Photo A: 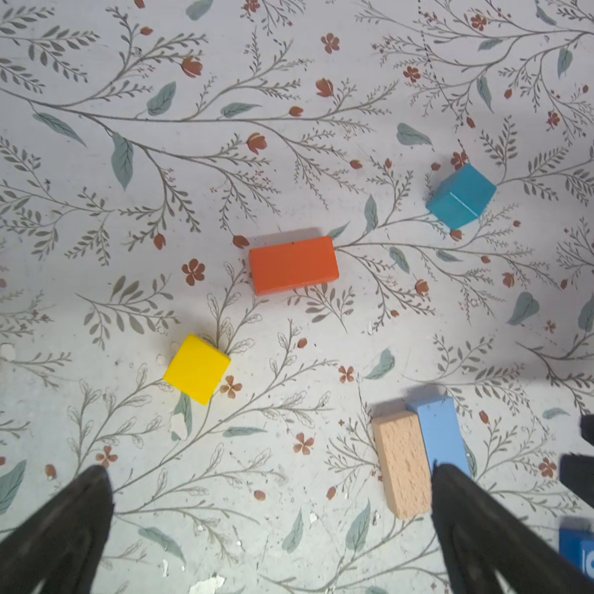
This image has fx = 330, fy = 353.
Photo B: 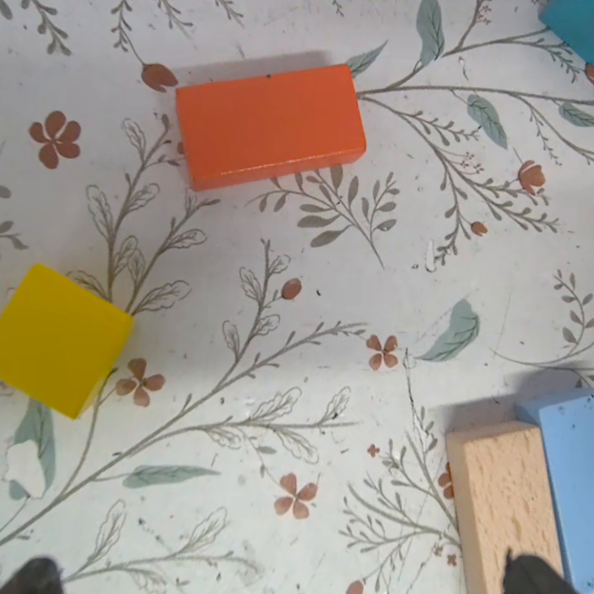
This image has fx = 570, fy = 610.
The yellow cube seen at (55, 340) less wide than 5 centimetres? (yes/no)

yes

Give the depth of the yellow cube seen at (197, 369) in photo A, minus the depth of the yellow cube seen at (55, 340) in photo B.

4.7 centimetres

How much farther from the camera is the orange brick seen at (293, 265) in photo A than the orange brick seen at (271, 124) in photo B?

4.6 centimetres

